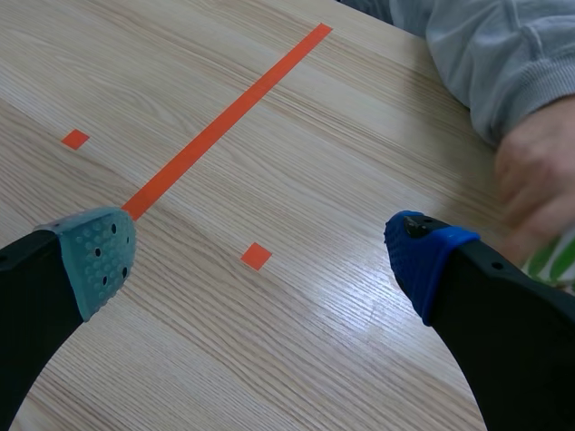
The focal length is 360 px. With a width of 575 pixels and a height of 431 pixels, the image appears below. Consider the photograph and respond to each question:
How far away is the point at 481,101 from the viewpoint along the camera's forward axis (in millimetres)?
358

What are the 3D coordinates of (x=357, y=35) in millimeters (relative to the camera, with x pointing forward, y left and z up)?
(479, -96, 245)

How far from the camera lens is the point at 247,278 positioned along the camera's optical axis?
301 millimetres

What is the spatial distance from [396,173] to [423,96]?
0.132m

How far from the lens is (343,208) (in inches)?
13.52

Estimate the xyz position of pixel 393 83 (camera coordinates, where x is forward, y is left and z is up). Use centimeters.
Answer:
(43.8, -13.2, 16.4)

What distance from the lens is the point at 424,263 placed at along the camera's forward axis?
0.319 feet

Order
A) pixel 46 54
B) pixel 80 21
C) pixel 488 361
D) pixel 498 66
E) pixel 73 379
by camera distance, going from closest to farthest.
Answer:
pixel 488 361
pixel 73 379
pixel 498 66
pixel 46 54
pixel 80 21

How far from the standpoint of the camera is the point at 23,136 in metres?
0.349

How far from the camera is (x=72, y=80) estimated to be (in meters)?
0.392

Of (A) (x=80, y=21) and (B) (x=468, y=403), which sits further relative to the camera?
(A) (x=80, y=21)

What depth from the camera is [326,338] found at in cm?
28.2

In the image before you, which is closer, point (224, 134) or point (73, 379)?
point (73, 379)

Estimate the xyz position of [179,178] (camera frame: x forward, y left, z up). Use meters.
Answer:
(0.342, 0.104, 0.036)

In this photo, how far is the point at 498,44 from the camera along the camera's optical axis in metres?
0.333

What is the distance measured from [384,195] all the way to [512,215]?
0.115 m

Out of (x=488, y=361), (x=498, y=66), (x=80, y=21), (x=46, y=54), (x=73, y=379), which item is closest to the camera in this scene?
(x=488, y=361)

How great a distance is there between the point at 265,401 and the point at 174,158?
0.771ft

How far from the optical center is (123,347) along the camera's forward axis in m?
0.265

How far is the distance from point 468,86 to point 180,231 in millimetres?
344

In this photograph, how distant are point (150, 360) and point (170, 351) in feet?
0.050

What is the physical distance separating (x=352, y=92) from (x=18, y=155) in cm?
35.8

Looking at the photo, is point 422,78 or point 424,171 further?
point 422,78
